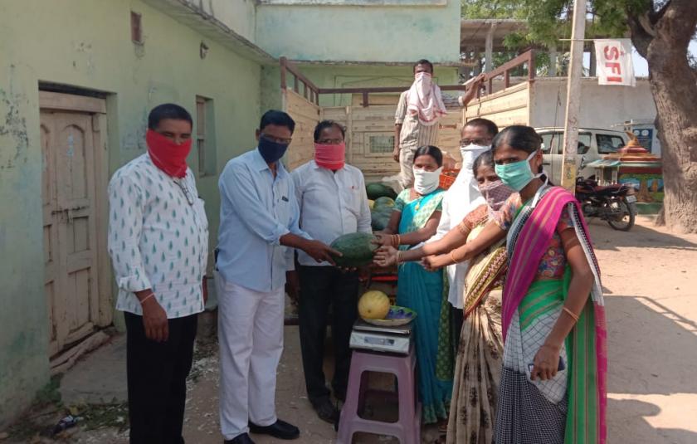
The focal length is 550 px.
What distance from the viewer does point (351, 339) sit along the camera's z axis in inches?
133

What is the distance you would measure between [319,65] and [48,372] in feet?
31.4

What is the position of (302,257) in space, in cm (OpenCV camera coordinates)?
(-31, 24, 368)

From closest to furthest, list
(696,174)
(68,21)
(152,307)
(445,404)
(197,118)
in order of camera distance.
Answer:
1. (152,307)
2. (445,404)
3. (68,21)
4. (197,118)
5. (696,174)

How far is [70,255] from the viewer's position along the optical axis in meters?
4.73

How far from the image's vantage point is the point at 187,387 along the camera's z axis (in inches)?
169

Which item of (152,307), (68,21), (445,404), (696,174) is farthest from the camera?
(696,174)

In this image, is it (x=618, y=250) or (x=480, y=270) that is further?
(x=618, y=250)

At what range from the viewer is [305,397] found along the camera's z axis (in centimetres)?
418

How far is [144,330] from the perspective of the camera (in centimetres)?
259

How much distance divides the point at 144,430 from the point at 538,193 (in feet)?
7.27

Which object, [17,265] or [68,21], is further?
[68,21]

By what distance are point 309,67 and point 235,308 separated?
999 centimetres

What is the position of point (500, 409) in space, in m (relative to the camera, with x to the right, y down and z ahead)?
(0.67, 0.83, 2.43)

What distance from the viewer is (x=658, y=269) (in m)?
8.47

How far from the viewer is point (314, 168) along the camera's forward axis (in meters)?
3.70

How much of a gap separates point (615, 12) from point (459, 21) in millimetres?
3261

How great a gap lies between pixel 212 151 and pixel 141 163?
643cm

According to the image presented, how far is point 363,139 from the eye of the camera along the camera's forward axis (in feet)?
31.9

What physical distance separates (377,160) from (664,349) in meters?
5.63

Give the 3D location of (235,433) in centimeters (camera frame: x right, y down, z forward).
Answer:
(-67, 126, 326)

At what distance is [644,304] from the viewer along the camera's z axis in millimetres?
6676

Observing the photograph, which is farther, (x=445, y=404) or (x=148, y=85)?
(x=148, y=85)
